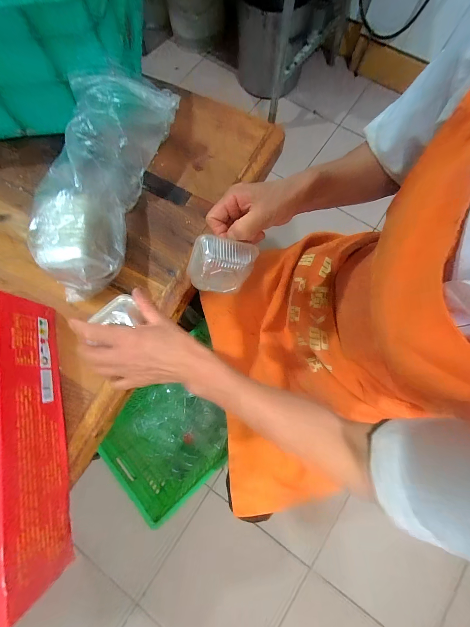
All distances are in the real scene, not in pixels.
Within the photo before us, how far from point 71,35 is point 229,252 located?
0.337 m

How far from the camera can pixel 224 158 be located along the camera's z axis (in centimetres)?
41.3

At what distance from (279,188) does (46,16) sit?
1.114ft

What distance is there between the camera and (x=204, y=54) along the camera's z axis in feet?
4.578

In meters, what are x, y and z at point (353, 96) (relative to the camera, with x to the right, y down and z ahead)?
(0.571, -1.047, 1.223)

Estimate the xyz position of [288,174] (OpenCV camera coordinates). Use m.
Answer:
(0.295, -0.764, 1.393)

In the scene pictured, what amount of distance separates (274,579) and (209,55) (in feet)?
7.862

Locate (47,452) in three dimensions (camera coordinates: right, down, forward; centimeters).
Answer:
(-21.7, 16.1, 29.4)

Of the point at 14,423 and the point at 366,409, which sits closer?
the point at 14,423

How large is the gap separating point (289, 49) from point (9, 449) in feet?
5.245

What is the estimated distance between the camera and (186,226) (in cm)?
39.3

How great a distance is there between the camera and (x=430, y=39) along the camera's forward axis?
1.122 metres

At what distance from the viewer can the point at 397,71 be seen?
3.968 feet

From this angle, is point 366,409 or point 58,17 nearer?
point 58,17

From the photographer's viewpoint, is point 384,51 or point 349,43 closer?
point 384,51

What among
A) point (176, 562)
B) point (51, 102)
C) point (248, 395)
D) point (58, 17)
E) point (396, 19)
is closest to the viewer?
point (248, 395)

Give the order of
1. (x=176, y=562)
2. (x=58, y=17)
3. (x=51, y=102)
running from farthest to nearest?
(x=176, y=562), (x=51, y=102), (x=58, y=17)

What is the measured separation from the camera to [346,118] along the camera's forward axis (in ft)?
4.081

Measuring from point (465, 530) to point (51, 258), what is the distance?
16.89 inches

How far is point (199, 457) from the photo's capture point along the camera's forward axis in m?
0.793

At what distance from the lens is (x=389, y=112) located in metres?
0.298

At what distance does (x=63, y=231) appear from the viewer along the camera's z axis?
30.1cm

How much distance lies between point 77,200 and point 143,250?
10.1cm
